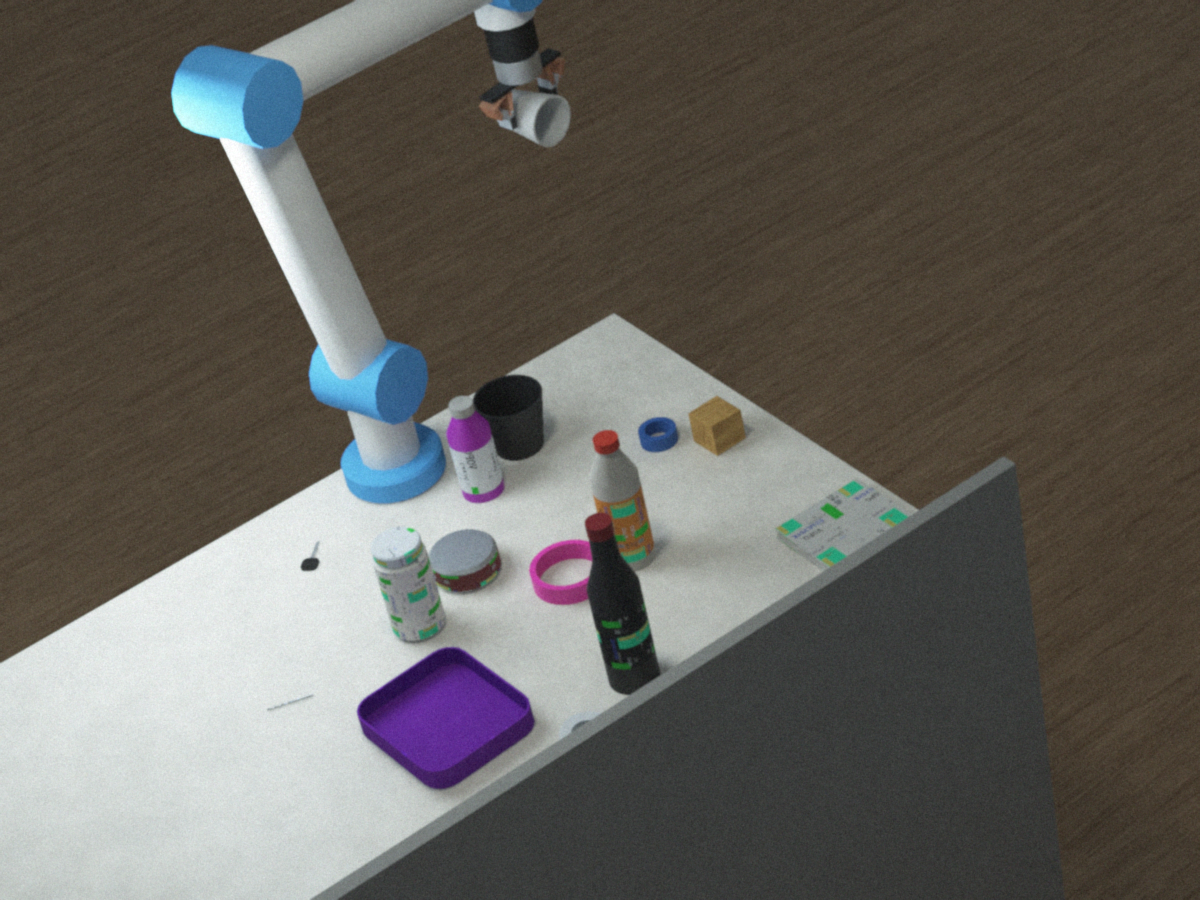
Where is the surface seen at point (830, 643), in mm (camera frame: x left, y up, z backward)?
(-250, -210, -2972)

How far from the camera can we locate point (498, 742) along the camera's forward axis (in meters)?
3.033

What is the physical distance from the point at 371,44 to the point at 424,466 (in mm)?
551

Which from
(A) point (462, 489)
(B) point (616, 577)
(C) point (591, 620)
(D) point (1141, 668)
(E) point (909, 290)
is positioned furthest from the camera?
(E) point (909, 290)

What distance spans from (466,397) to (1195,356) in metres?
1.739

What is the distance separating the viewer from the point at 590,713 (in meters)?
3.041

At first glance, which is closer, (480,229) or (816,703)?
(816,703)

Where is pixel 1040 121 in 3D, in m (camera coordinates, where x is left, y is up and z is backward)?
(-0.854, 0.637, -5.303)

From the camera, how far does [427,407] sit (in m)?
4.923

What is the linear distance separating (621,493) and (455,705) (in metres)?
0.313

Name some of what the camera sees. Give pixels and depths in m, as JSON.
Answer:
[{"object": "tray", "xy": [445, 717], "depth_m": 3.103}]

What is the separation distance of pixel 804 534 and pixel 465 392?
1.792 metres

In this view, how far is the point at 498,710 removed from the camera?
3.096 m

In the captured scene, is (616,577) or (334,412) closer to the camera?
(616,577)

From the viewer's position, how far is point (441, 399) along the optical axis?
493.4 cm

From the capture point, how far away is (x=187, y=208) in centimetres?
563.0

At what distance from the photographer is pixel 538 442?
3.460 metres

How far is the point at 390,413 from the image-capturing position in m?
3.362
